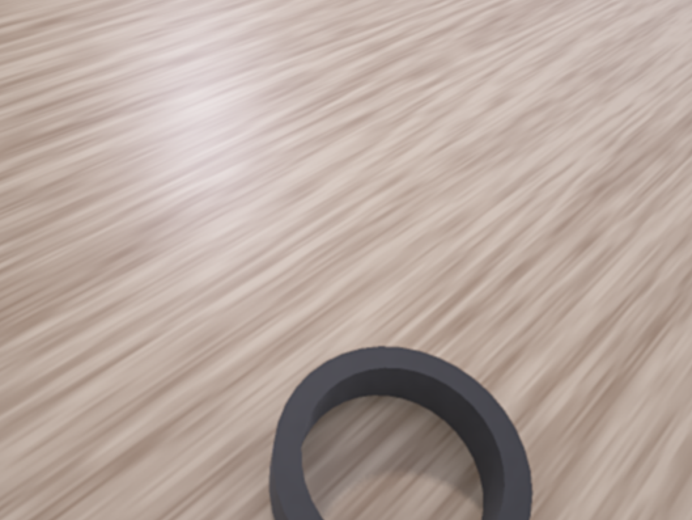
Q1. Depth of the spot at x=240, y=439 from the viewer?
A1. Around 0.238 m

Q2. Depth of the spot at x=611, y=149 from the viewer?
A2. Around 0.416 m

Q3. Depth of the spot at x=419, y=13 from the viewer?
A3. Around 0.505 m

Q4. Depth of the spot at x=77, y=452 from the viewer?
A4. Around 0.224 m

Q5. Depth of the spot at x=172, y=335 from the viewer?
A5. Around 0.264 m

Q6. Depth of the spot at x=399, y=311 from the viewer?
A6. Around 0.295 m

